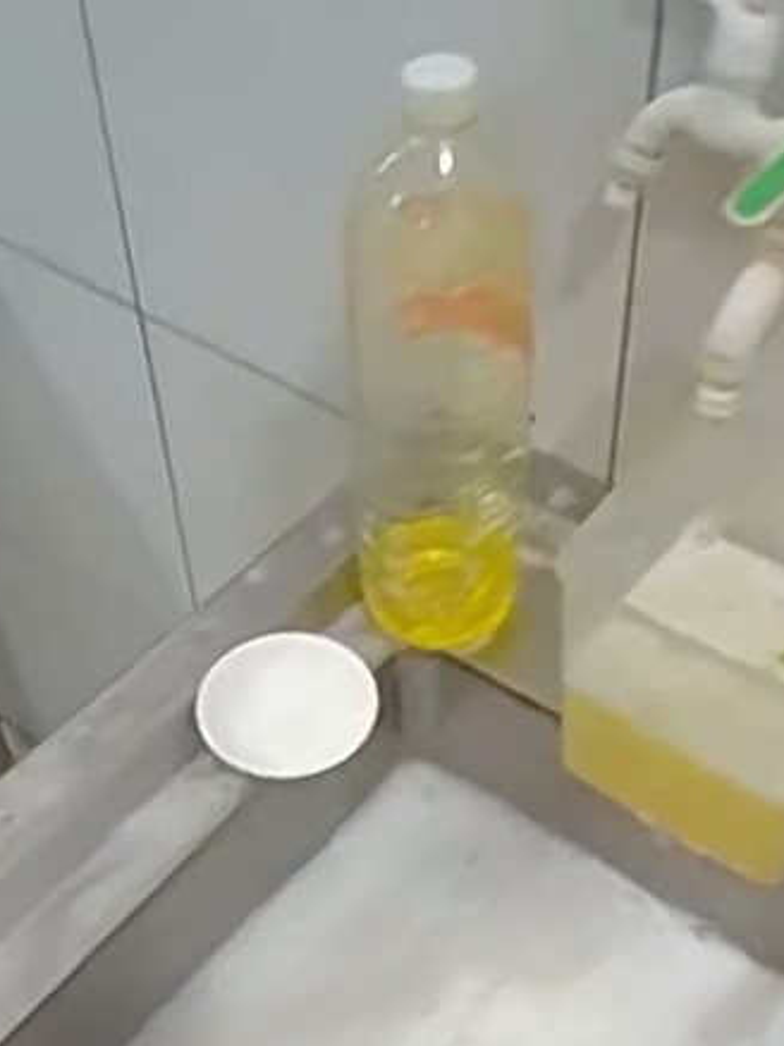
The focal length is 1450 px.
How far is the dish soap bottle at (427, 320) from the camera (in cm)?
70.4
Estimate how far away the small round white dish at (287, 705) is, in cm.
74.4
